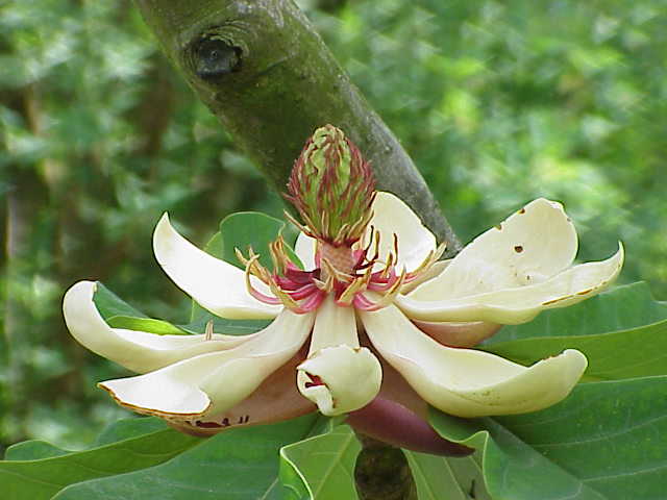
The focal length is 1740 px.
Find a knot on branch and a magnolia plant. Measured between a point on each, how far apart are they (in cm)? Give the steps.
Knot on branch: pixel (215, 57), depth ≈ 63.9 cm
Magnolia plant: pixel (355, 317), depth ≈ 56.9 cm
Difference across the image ≈ 10.6 cm
Depth difference = 63.9 - 56.9 = 7.0 cm
Distance = sqrt(difference across the image^2 + depth difference^2) = sqrt(10.6^2 + 7.0^2) = 12.7 cm
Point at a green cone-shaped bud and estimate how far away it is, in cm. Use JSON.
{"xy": [332, 188], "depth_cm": 57.5}
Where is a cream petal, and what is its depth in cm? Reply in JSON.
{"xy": [470, 370], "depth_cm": 53.9}
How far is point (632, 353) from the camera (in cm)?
56.2
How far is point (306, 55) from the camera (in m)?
0.67
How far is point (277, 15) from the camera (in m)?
0.65
